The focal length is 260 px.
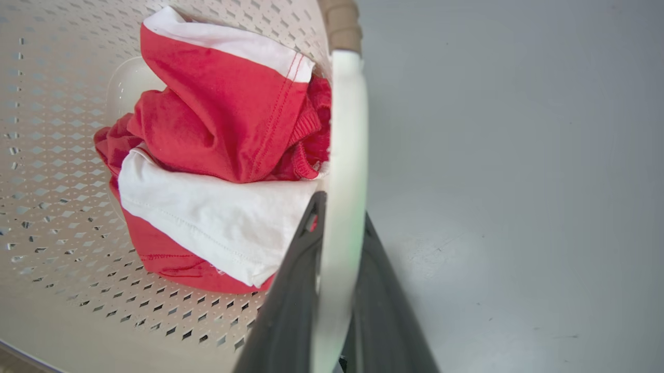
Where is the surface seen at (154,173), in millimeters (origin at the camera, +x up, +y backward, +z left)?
(7, -188, 131)

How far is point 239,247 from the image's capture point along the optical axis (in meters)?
0.185

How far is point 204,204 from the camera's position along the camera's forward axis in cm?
18.9

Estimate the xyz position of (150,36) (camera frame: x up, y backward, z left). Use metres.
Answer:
(0.110, -0.186, 0.134)

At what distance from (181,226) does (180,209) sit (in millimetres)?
13

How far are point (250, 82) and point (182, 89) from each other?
51 mm

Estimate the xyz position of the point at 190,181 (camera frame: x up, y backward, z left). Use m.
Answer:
(0.001, -0.191, 0.105)

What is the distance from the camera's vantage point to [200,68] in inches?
7.61

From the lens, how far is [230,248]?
0.606 feet

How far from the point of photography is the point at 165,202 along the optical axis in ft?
0.621

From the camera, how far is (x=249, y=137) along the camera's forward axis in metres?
0.193

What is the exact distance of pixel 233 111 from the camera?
0.196 meters

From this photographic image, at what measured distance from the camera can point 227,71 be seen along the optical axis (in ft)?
0.628

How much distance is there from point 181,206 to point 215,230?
3.1 cm

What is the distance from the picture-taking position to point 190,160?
0.190 m

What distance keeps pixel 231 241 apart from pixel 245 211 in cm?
2.3

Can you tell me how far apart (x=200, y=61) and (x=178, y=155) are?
0.242ft

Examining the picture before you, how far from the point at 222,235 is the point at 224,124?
0.083 m
